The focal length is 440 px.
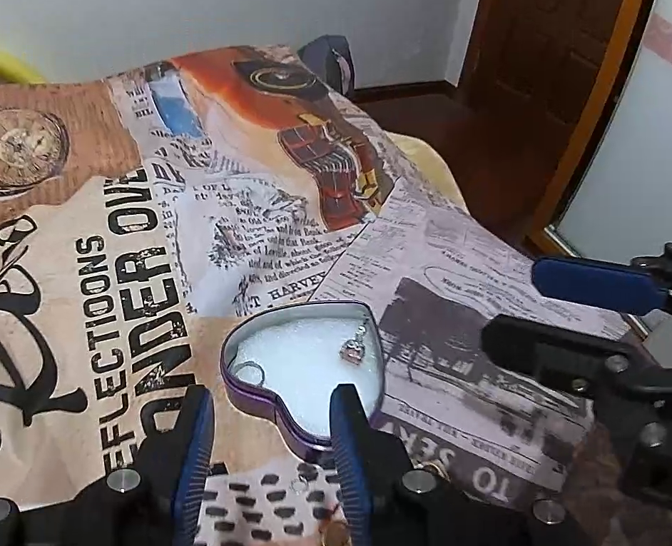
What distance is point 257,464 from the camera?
231mm

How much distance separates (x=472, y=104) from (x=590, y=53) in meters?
0.732

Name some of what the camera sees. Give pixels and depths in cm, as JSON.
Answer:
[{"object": "heart tin", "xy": [300, 371], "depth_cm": 25.6}]

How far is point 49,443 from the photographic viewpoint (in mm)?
195

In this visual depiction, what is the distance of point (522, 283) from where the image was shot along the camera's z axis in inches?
14.05

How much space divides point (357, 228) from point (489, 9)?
1912mm

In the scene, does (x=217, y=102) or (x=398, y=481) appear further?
(x=217, y=102)

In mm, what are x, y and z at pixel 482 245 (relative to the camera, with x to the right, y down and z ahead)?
(137, -25, 392)

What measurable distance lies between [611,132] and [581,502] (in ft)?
3.692

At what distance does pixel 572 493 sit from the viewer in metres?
0.220

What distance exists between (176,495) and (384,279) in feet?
0.914

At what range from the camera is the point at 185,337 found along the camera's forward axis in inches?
10.31

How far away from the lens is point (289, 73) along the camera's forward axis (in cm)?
67.9

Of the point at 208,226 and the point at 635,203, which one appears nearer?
the point at 208,226

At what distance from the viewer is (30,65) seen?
936 mm

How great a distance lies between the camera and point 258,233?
0.352m

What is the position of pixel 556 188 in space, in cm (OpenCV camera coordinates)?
(67.0, -25.5, 119.0)

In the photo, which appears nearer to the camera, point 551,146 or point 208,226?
point 208,226
